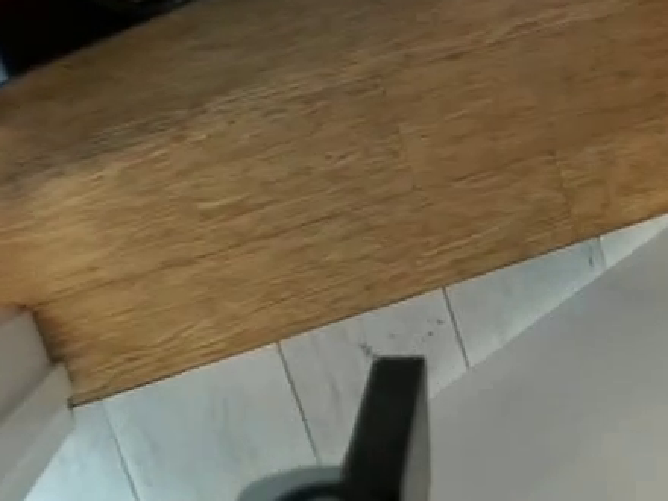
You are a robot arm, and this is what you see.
Query: Can you tell how far the spot at (9,491) is from the camera? [m] A rough figure will do.
Result: 0.9m
Query: From where this photo was taken, how far away is the spot at (305,116)? [m] A rough figure will do.
Result: 1.3m
Query: depth of the spot at (280,436)
[m] A rough figure will do.
Result: 1.3m
Query: At what distance from the camera does the spot at (325,266) appear? [m] A rough figure will do.
Result: 1.3m
Query: depth from camera for the spot at (482,3)
[m] A rough figure will do.
Result: 1.3m
Query: Under 0.6m from the camera, the spot at (5,258)? (yes/no)
Result: no
